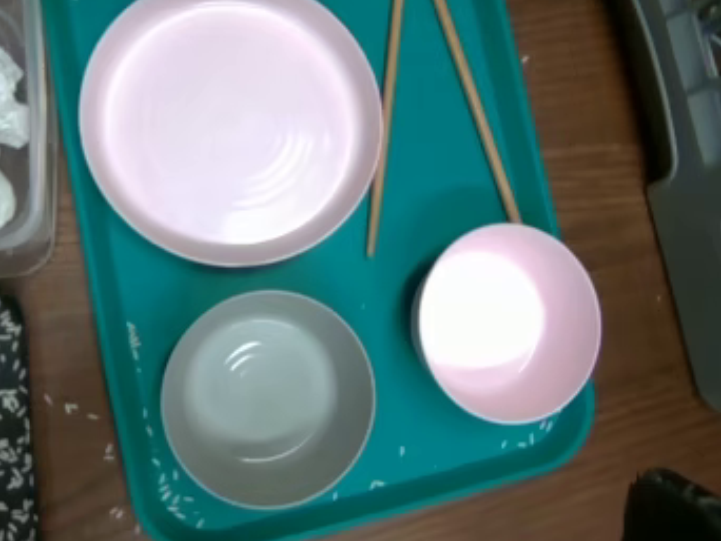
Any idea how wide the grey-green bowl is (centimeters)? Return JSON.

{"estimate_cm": 12.1}

